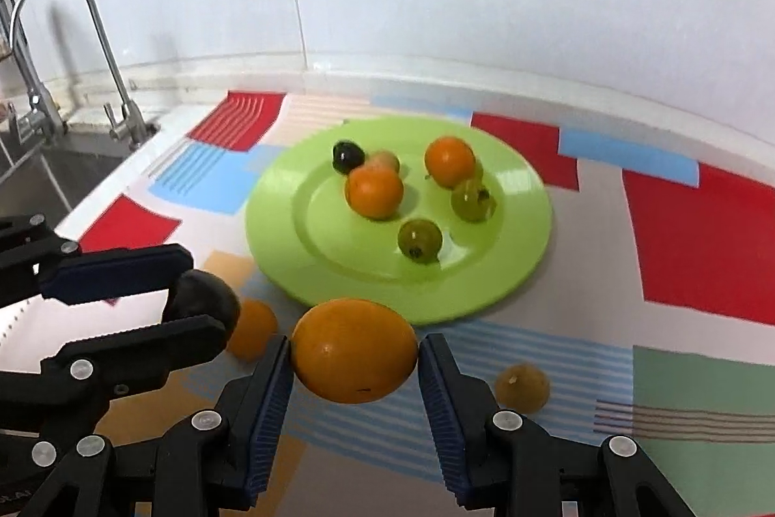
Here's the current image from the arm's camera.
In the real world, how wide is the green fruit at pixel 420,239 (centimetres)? 2.7
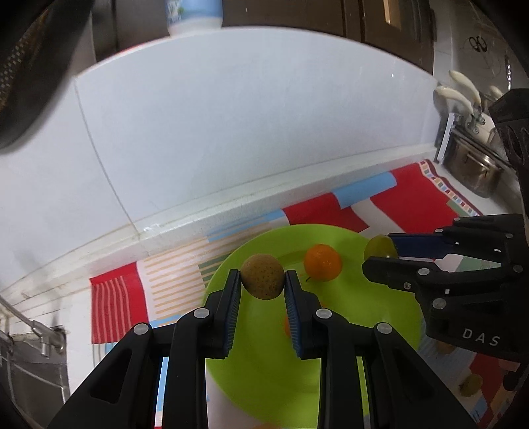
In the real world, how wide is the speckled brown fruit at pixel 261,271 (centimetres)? 2.4
